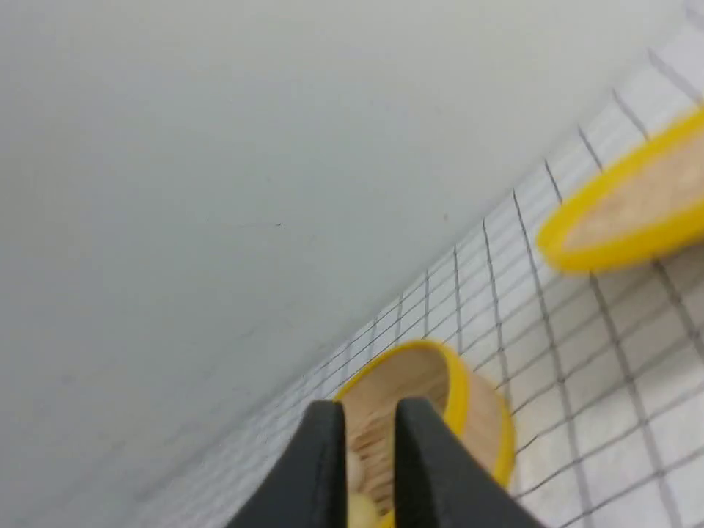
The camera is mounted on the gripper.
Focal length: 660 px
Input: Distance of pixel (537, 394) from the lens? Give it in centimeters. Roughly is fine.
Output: 49 centimeters
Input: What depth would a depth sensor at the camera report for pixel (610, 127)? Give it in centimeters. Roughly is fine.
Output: 65 centimeters
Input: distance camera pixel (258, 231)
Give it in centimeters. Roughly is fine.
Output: 74 centimeters
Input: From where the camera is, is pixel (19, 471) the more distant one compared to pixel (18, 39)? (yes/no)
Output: yes
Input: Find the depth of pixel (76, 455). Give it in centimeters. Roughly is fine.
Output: 89 centimeters
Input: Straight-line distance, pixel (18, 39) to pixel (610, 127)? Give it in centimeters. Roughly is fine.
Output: 57 centimeters
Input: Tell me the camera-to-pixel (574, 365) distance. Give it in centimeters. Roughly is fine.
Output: 49 centimeters
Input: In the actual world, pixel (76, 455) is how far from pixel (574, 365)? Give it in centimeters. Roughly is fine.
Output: 70 centimeters
